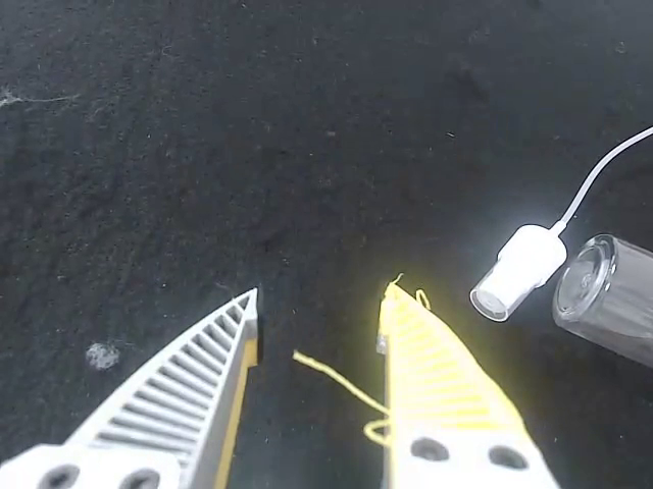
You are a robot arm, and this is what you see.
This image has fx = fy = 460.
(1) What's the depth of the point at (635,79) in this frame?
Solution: About 11.4 inches
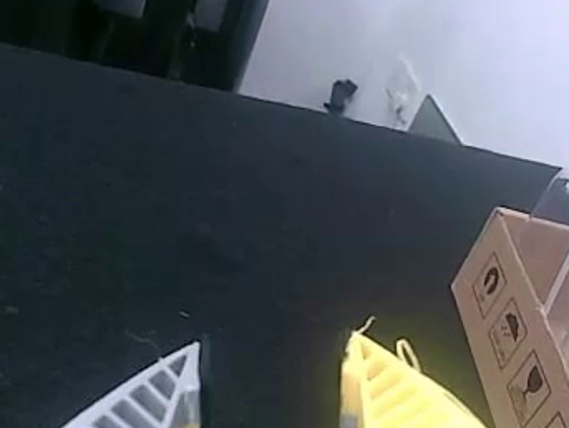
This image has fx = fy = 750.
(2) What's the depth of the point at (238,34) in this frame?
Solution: About 67.8 inches
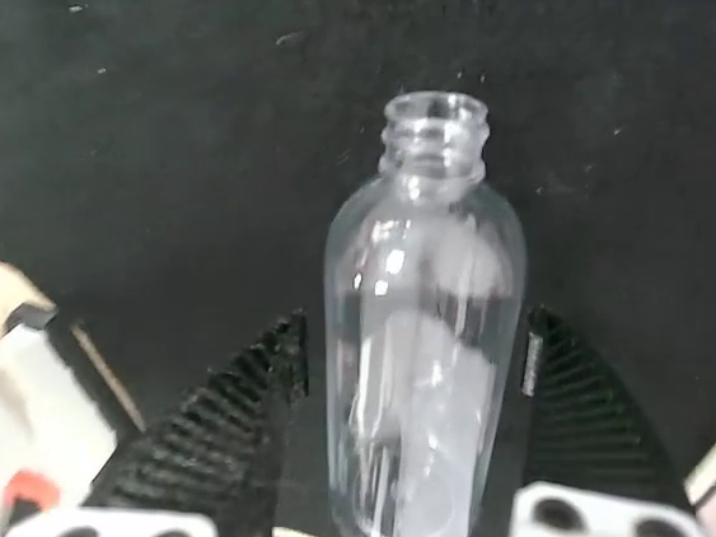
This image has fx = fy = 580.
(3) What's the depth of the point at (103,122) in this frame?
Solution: About 5.9 inches
